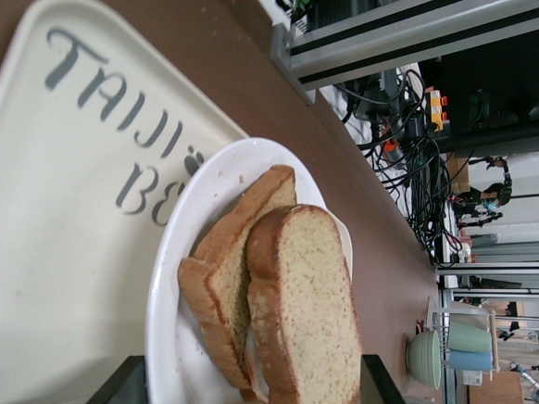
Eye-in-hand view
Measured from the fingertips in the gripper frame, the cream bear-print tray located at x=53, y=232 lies 8.0 cm to the left, 6.2 cm up and 1.6 cm back.
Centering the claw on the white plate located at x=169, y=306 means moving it 3.8 cm to the left and 2.7 cm up.
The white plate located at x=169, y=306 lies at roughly 15.8 cm from the camera.
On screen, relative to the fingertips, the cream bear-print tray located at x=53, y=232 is higher.
